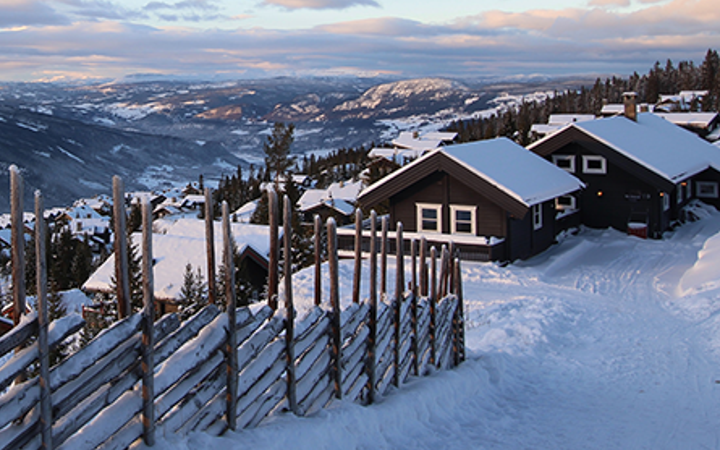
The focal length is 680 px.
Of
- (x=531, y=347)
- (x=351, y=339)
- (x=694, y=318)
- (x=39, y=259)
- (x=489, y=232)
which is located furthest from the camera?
(x=489, y=232)

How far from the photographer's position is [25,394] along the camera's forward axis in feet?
14.2

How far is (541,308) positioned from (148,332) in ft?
43.6

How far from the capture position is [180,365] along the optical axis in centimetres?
546

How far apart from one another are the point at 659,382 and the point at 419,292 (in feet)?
13.5

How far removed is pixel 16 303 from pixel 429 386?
20.2 ft

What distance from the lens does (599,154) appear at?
106ft

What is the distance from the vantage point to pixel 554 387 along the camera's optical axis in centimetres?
1115

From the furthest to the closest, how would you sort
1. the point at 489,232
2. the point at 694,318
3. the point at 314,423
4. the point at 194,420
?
1. the point at 489,232
2. the point at 694,318
3. the point at 314,423
4. the point at 194,420

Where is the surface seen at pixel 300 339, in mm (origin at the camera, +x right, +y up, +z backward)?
(-620, -1176, -7057)

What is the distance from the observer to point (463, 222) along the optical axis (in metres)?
27.8

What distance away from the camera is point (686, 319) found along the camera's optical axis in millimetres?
16409

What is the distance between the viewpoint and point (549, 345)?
45.8 ft

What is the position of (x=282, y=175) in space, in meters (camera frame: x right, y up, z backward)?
(-8.76, 5.56, -76.62)

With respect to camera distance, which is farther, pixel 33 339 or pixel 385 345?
pixel 385 345

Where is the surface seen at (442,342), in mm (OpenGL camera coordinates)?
(1310, -1868, -10990)

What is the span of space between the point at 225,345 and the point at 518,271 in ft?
66.0

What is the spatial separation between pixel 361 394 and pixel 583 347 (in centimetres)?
732

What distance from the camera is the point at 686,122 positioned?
67041 mm

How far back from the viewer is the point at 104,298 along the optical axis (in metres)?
33.0

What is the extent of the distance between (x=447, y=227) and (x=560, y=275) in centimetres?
527

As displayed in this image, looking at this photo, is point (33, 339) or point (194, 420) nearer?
point (33, 339)

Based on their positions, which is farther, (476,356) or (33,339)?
(476,356)
